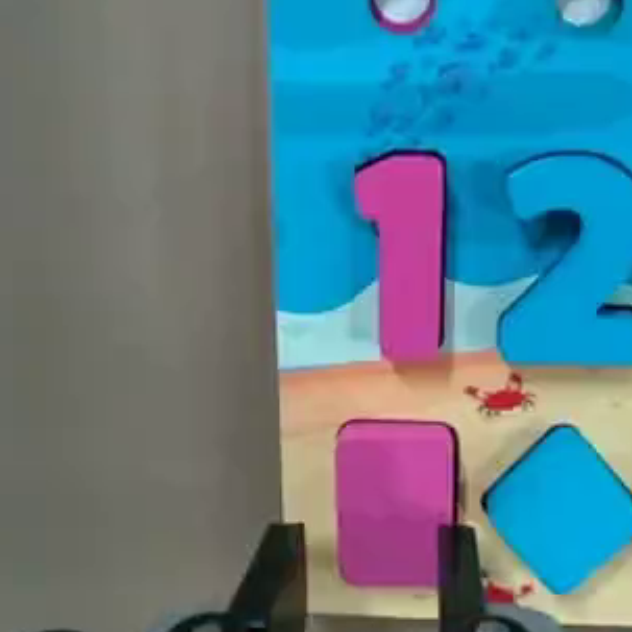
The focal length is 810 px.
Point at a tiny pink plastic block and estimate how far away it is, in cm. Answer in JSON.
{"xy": [393, 466], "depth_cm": 15.9}
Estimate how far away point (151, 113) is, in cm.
15.5
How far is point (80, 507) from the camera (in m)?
0.175
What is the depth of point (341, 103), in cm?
14.8
